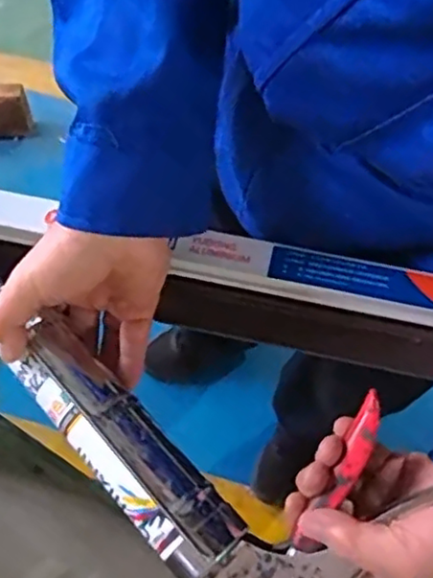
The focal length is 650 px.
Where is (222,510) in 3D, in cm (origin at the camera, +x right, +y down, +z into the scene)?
(0.4, 13.8, 39.5)

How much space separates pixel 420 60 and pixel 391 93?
0.026m

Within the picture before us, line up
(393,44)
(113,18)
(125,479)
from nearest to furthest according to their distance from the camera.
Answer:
(393,44), (113,18), (125,479)

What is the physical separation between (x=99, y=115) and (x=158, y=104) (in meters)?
0.033

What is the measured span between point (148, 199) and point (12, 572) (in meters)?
0.987

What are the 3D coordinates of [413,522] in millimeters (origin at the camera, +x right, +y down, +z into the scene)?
(110, 131, 358)

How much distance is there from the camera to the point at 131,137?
1.201ft

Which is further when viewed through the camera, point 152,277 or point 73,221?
point 152,277

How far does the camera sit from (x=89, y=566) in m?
1.119

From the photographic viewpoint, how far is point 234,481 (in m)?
1.250

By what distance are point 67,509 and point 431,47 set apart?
1.093 meters

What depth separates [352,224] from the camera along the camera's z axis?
0.448m

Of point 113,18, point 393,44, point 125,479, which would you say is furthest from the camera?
point 125,479

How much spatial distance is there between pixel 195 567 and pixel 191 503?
0.038 m

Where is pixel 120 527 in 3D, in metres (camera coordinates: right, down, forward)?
(-0.176, 0.438, 1.152)

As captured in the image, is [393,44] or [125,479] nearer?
[393,44]

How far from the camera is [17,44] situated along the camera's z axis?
1765 millimetres

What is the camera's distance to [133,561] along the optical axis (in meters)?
1.134

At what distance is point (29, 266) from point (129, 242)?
65mm

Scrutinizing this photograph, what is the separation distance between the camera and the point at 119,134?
0.363m

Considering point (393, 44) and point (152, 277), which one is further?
point (152, 277)

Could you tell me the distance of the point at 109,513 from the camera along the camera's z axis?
1.153m

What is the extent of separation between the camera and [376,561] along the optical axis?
0.343 metres
